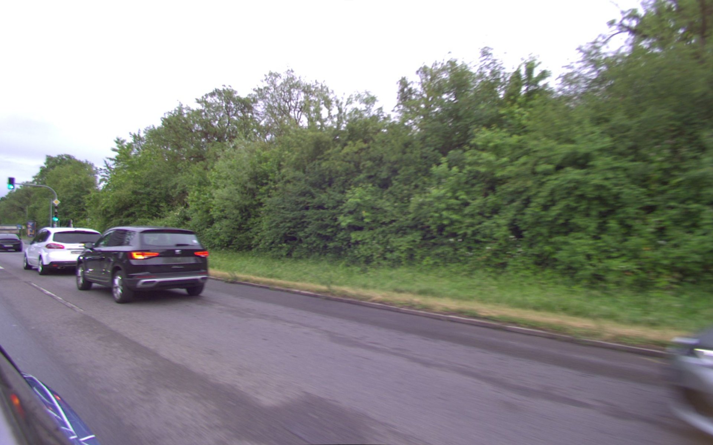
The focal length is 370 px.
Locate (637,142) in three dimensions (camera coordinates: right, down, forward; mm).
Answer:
(6639, -1774, 8600)

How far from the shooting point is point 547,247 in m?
9.26

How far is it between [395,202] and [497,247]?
394cm

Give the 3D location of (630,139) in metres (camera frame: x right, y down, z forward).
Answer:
(6.62, -1.89, 8.76)

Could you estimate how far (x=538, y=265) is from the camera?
943 cm

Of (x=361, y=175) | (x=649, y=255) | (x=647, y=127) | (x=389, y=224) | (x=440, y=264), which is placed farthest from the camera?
(x=361, y=175)

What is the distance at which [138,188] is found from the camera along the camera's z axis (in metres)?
26.2

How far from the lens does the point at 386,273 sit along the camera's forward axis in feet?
36.6

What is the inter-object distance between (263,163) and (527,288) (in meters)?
15.1

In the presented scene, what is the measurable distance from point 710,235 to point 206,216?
63.7 feet

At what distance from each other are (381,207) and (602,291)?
21.8ft

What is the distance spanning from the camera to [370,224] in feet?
43.2

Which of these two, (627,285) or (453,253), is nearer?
(627,285)

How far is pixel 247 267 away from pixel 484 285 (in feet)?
27.4

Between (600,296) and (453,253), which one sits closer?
(600,296)

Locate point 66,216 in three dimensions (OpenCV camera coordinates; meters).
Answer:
(-60.06, -1.01, 78.17)

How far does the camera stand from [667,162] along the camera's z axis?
8.19m

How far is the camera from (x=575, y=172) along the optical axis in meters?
8.66

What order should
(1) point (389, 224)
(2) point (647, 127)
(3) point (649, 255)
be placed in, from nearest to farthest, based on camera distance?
(3) point (649, 255)
(2) point (647, 127)
(1) point (389, 224)

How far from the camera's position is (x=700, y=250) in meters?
7.93

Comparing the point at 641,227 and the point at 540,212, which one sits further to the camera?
the point at 540,212

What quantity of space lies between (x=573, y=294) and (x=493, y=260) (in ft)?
7.38

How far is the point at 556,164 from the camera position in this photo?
899 centimetres
